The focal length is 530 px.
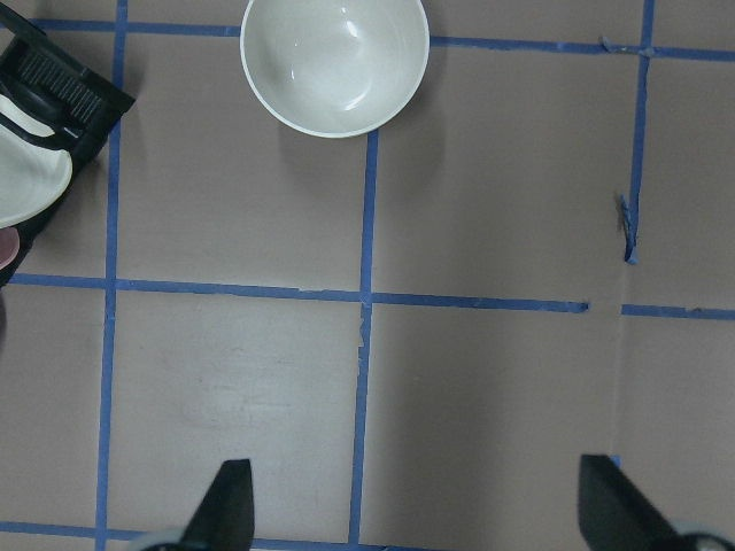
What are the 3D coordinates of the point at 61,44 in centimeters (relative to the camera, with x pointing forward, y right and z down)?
(49.2, -28.7, -21.7)

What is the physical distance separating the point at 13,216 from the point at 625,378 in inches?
20.88

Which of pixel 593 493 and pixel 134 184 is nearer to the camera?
pixel 593 493

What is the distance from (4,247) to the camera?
1.448 ft

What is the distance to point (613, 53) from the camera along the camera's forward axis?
1.597 feet

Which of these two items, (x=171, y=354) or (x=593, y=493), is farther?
(x=171, y=354)

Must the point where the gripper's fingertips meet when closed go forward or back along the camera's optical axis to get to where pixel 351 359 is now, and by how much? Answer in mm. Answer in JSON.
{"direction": "forward", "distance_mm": 338}

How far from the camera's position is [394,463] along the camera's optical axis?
0.501m

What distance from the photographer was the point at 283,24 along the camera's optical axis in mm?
454

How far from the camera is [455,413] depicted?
49.8 cm

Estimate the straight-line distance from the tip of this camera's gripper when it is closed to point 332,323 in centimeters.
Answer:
34.1

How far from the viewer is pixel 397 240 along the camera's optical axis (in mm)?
495

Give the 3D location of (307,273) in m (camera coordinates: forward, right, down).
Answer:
(0.497, -0.059, -0.004)

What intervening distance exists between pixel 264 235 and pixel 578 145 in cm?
30.1

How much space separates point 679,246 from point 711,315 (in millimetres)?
71

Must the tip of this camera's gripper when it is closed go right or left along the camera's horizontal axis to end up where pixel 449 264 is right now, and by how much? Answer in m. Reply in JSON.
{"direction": "right", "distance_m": 0.061}

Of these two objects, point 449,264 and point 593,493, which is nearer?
point 593,493

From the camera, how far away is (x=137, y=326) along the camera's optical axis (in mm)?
500

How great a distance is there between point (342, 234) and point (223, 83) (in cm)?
17.8

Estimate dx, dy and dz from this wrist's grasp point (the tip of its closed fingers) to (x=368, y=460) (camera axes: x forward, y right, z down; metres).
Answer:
(0.341, -0.015, 0.115)

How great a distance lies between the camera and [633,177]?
1.605 ft

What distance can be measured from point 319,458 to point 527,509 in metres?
0.201

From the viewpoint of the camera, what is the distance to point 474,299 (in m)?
0.495

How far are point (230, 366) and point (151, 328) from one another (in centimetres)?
8.2

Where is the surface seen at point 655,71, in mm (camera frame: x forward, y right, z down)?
(487, 261, -189)
